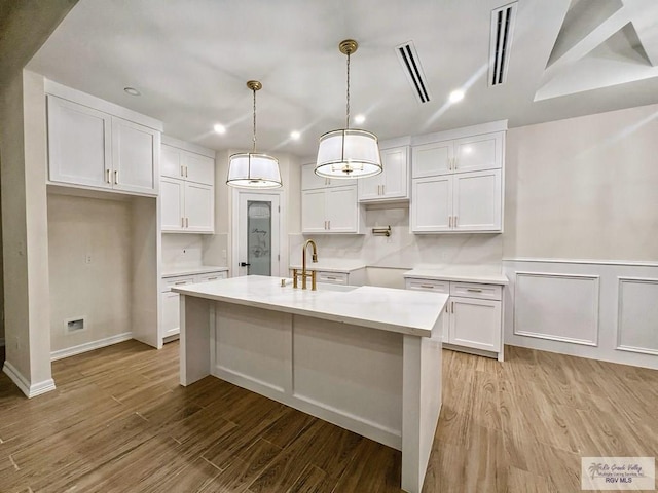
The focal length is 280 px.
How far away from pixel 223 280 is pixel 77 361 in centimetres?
188

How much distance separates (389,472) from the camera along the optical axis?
5.25 feet

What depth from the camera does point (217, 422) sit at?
6.68 feet

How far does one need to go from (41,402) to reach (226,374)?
142 centimetres

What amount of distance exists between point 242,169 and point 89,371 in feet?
8.33

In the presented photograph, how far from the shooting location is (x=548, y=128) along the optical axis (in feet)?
11.0

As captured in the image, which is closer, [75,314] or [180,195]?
[75,314]

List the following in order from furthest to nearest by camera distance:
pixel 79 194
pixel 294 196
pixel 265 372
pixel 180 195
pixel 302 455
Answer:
pixel 294 196
pixel 180 195
pixel 79 194
pixel 265 372
pixel 302 455

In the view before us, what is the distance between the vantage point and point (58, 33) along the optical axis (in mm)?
1874

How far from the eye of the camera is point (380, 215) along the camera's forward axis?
14.1 feet

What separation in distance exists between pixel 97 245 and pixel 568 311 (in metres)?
5.61

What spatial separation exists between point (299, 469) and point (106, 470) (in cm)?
111

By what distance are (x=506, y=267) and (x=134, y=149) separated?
4591mm

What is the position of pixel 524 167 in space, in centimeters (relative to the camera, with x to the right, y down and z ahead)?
(243, -98, 347)

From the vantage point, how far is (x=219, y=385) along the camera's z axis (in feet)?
8.36

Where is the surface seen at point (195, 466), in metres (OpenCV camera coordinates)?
(-0.78, 1.29, 1.64)

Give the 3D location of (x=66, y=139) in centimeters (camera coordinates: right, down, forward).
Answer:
(-238, -97, 254)

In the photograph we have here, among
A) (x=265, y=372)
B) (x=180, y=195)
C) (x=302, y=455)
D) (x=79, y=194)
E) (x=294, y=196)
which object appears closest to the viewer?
(x=302, y=455)

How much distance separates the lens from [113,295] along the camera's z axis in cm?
354

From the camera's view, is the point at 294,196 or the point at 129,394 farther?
the point at 294,196

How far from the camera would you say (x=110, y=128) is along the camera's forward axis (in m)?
2.84

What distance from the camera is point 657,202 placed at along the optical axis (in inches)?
114

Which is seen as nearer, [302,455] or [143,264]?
[302,455]
